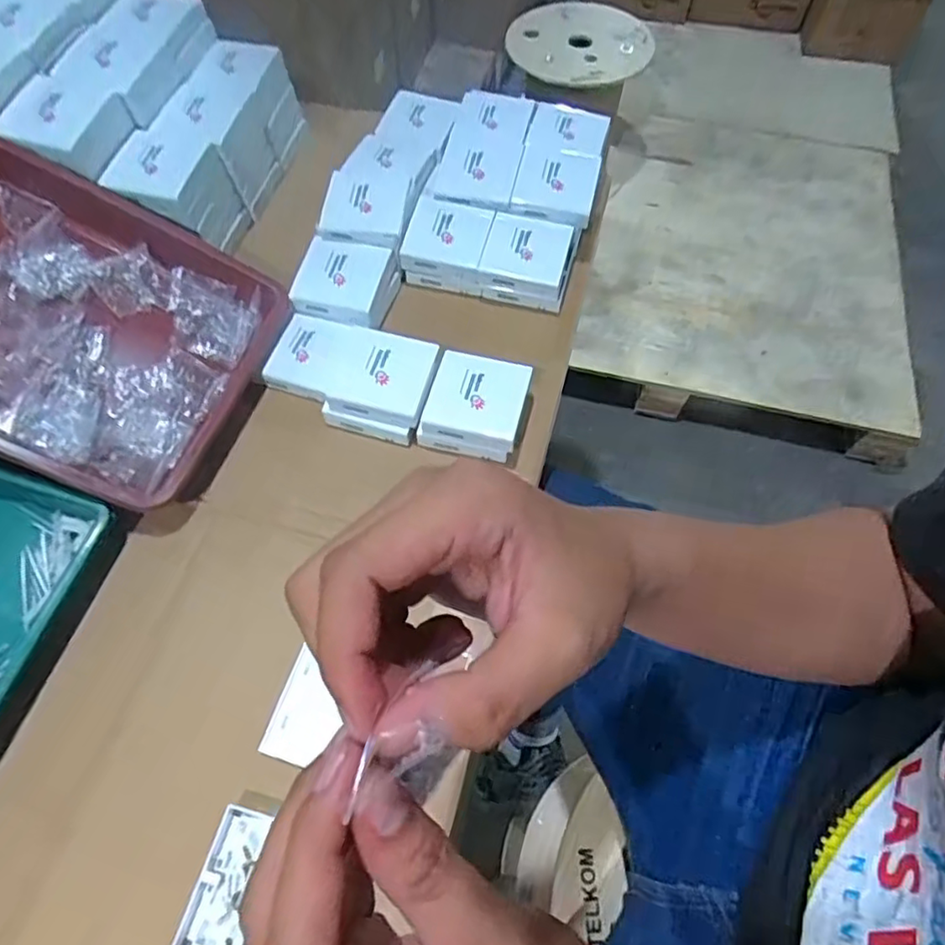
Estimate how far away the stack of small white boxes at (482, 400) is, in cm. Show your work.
Endpoints: (427, 396), (522, 416)
Physical span: about 9.0 cm
Apparent span = sqrt((522 - 427)^2 + (416 - 396)^2) = 97 px
Focal length: about 620 px
Depth = focal length * physical span / apparent span = 620 * 9.0 / 97 = 57.5 cm
